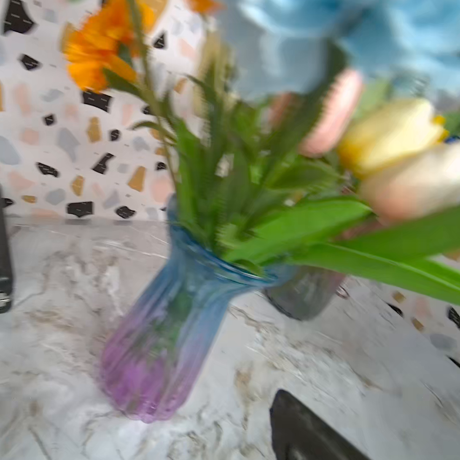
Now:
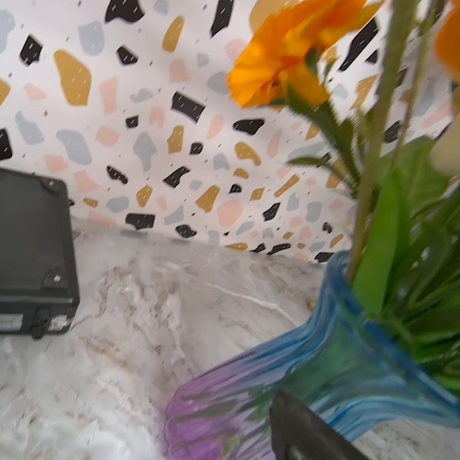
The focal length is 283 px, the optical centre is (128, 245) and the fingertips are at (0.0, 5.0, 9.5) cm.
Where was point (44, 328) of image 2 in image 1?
out of view
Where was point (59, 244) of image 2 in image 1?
out of view
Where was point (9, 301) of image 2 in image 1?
out of view
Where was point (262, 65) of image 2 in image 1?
[86, 59]
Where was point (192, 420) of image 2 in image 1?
[119, 357]
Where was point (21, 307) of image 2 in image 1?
out of view
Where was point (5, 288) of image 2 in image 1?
out of view
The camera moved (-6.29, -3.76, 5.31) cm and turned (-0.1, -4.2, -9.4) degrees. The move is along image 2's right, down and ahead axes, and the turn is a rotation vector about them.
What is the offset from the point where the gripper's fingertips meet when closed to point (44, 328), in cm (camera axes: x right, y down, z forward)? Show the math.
Same point in image 1: out of view, so can't triangulate
Estimated depth ≈ 28.8 cm
Right of the camera ≈ -8.4 cm
Down from the camera ≈ 7.9 cm
Offset = (right, down, depth) - fingertips = (-8.4, 7.9, 28.8) - (0.0, 5.0, 9.5) = (-8.4, 2.9, 19.3) cm
Between the fingers? no
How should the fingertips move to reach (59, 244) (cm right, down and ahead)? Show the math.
Same point in image 1: out of view, so can't triangulate
Estimated depth ≈ 31.6 cm
Right of the camera = (x - centre x) * depth / focal length = (59 - 128) * 31.6 / 283 = -7.7 cm
Down from the camera = (y - centre y) * depth / focal length = (244 - 245) * 31.6 / 283 = -0.1 cm
Offset = (right, down, depth) - fingertips = (-7.7, -0.1, 31.6) - (0.0, 5.0, 9.5) = (-7.7, -5.1, 22.1) cm
Between the fingers? no
